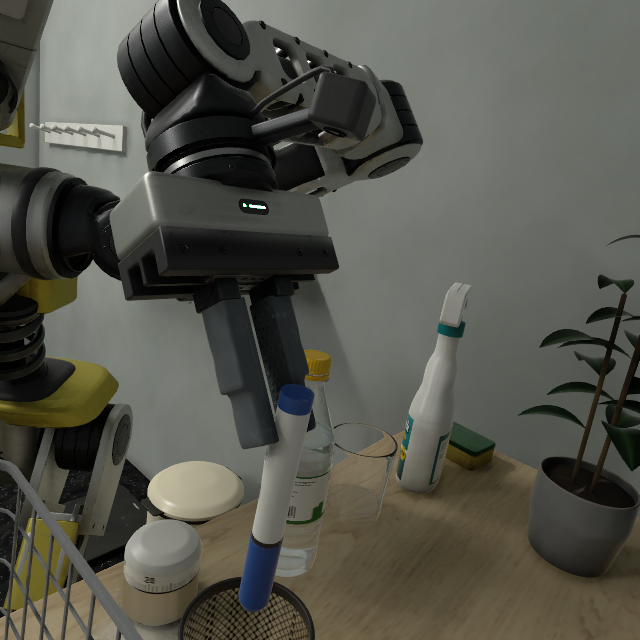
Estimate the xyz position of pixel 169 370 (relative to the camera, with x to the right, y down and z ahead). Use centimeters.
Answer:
(-53.0, 17.8, 172.4)

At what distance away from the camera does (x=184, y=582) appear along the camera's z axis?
0.396 m

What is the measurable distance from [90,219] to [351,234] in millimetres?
689

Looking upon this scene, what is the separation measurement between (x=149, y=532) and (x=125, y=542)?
51.83 inches

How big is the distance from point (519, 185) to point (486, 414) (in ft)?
1.413

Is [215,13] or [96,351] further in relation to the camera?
[96,351]

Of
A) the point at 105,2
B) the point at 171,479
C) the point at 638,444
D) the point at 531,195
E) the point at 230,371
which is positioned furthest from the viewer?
the point at 105,2

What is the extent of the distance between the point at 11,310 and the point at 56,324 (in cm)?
198.2

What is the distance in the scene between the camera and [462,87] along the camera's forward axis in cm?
92.4

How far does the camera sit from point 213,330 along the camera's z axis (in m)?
0.247

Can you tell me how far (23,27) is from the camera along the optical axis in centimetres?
47.5

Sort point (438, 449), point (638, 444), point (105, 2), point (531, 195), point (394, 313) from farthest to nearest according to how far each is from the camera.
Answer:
1. point (105, 2)
2. point (394, 313)
3. point (531, 195)
4. point (438, 449)
5. point (638, 444)

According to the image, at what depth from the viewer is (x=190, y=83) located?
0.261m

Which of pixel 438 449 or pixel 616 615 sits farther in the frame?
pixel 438 449

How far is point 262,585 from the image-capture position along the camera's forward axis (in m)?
0.266

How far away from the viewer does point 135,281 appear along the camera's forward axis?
0.778ft

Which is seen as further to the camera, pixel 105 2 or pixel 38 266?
pixel 105 2

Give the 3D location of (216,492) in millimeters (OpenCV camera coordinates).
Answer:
(-266, 444, 1259)

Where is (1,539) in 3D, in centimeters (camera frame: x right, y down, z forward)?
(-97.6, 67.2, 149.8)

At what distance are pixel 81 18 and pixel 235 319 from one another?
2.271 m

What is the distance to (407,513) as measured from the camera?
0.594 metres

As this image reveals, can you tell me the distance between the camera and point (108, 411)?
774 mm

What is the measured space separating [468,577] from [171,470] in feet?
3.295
